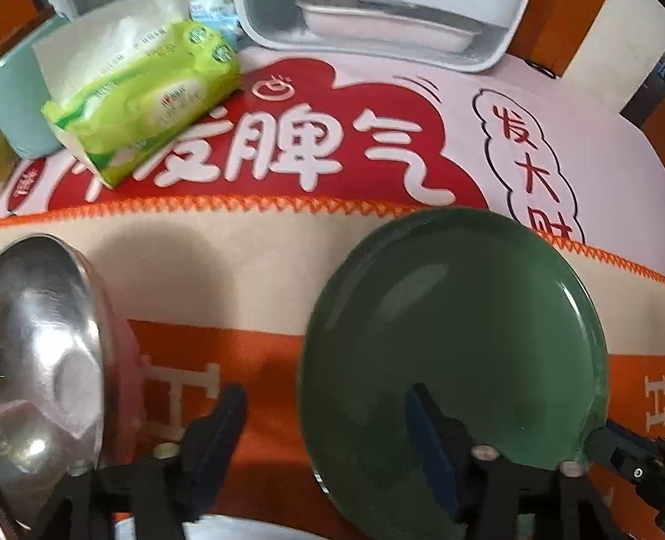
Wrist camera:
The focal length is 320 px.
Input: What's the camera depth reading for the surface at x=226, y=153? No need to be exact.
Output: Roughly 191 millimetres
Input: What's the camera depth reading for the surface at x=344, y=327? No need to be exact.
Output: Roughly 134 millimetres
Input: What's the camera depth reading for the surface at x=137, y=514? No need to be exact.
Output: Roughly 42 millimetres
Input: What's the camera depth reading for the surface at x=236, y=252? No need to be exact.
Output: Roughly 162 millimetres
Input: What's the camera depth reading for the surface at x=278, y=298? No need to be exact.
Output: Roughly 153 millimetres
